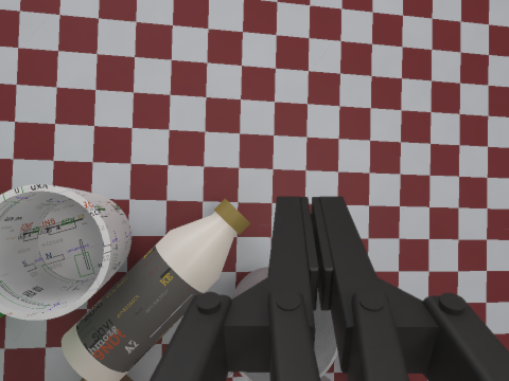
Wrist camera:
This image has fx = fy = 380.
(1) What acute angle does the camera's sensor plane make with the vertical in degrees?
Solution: 83°
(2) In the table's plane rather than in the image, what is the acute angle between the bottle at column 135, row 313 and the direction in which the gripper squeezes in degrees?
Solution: 45°
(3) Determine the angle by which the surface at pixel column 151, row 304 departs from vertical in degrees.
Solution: 88°
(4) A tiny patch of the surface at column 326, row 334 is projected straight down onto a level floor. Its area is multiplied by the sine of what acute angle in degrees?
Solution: 4°
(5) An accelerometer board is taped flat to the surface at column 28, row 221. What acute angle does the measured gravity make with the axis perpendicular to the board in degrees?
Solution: 87°
